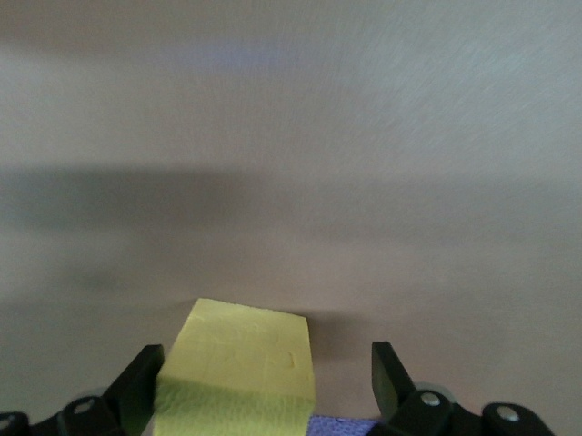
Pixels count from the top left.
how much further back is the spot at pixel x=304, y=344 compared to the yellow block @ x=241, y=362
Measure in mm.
22mm
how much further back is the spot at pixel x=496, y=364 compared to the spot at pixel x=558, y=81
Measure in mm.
36mm
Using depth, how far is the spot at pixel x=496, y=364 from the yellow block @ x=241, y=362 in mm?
150mm
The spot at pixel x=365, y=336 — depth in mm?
194mm
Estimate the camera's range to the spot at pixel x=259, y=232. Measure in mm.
179mm
